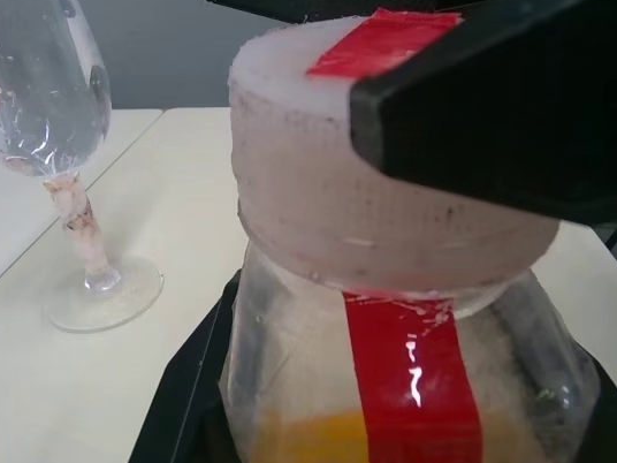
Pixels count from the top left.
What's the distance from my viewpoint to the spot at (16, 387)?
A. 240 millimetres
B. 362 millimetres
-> A
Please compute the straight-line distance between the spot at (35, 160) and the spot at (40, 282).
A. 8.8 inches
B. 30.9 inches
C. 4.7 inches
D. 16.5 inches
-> C
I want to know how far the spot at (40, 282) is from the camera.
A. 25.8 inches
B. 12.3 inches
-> B
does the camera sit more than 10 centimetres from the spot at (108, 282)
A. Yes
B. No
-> A
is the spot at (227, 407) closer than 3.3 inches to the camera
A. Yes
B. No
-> A
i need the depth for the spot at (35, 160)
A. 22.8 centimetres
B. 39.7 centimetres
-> A
